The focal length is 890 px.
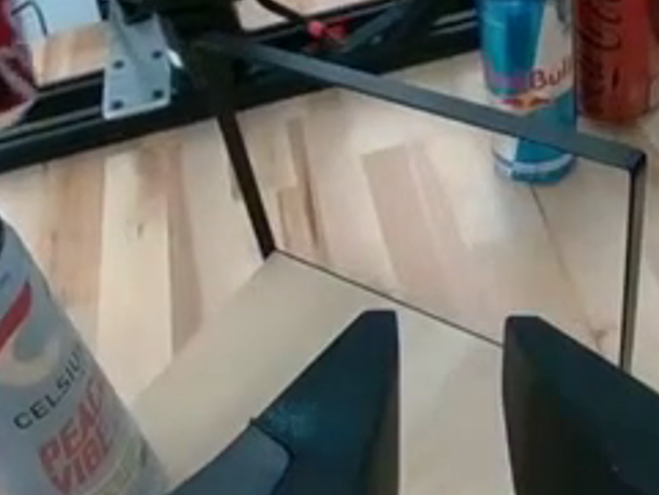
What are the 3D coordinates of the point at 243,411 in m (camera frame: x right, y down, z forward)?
(-0.039, 0.074, 0.413)

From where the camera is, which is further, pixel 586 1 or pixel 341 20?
pixel 341 20

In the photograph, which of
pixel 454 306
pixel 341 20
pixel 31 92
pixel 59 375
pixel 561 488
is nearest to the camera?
pixel 561 488

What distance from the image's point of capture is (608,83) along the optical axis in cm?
53.2

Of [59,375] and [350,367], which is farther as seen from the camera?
[59,375]

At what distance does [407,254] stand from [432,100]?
0.664 ft

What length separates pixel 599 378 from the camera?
85 millimetres

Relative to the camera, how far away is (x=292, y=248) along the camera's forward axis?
0.544 meters

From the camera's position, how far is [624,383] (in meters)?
0.084

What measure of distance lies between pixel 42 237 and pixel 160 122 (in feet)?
0.392

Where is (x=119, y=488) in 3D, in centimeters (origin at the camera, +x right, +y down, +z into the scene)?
(-8.2, 9.3, 35.7)

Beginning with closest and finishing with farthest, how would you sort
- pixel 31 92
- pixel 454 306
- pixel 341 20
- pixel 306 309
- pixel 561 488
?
pixel 561 488
pixel 31 92
pixel 306 309
pixel 454 306
pixel 341 20

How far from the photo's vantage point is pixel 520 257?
1.644 feet

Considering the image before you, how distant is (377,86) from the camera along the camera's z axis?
1.116 feet

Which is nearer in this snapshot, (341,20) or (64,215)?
(64,215)

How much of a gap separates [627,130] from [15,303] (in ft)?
1.321

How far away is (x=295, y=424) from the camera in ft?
0.248

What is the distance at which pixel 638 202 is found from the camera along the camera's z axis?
29.3cm

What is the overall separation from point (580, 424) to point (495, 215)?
0.459 metres

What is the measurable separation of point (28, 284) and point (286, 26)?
1.395 ft

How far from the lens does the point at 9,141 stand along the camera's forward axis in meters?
0.651

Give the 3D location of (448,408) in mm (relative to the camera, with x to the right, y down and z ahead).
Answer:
(52, 70, 391)

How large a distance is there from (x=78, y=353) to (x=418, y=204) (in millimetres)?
274
